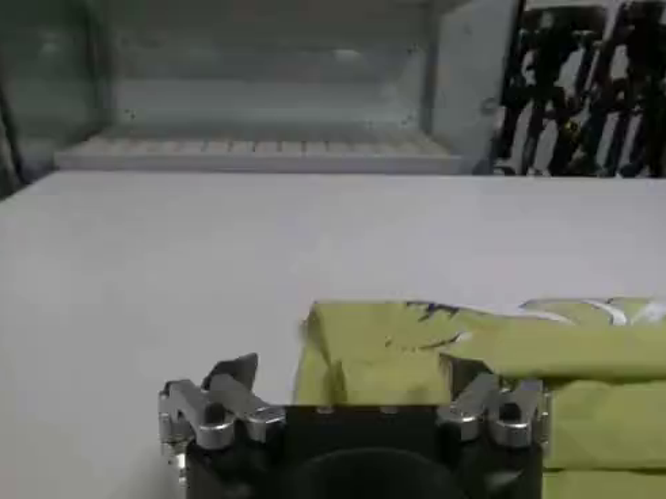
Question: Is the surface at [133, 458] set back farther from the camera than the surface at [124, 389]? Answer yes or no.
Answer: No

Question: Distance of the surface at [333, 208] from camera < 38 inches? Answer yes or no.
Answer: Yes

Question: Quick one: depth of the surface at [282, 368] (inches)? Leave out the unit.
Answer: 10.8

Question: What depth would a depth sensor at the camera report for the surface at [153, 419] (inches)? Leave out the unit.
Answer: 9.1

Question: Give an estimate of the distance between the surface at [153, 419] and the surface at [337, 399]. In inches, please. Leave out the unit.
Answer: 3.9

